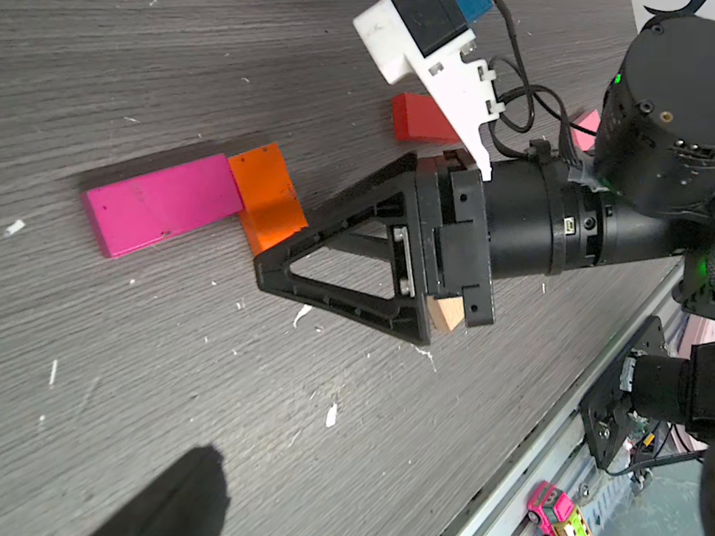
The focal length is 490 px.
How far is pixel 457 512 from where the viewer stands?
0.371 metres

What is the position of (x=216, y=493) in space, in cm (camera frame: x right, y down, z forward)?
(-2.5, 4.0, 10.8)

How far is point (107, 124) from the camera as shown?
0.797ft

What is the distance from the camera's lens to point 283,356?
293 mm

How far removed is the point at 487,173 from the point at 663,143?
0.075 meters

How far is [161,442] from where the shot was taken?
25.9 centimetres

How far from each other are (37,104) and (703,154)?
0.862 feet

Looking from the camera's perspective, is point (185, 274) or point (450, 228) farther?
point (185, 274)

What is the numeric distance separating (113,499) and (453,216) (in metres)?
0.185

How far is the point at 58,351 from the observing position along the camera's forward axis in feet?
0.776

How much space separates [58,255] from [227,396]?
0.097 m

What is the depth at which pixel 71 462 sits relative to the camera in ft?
0.788

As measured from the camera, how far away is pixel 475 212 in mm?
195

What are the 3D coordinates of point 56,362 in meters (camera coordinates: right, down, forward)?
(-0.119, 0.033, 0.236)

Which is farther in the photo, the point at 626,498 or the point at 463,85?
the point at 626,498

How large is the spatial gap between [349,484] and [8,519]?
158 mm

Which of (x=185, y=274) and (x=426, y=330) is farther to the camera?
(x=185, y=274)

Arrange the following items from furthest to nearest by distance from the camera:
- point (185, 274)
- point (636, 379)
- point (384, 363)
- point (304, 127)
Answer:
point (636, 379) > point (384, 363) > point (304, 127) > point (185, 274)

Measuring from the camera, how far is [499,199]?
216mm

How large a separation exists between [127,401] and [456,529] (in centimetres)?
24.6

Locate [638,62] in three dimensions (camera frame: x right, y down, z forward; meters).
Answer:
(0.099, -0.068, 0.152)

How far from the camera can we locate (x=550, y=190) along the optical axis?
0.698ft

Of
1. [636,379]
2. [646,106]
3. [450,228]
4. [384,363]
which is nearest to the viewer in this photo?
[646,106]
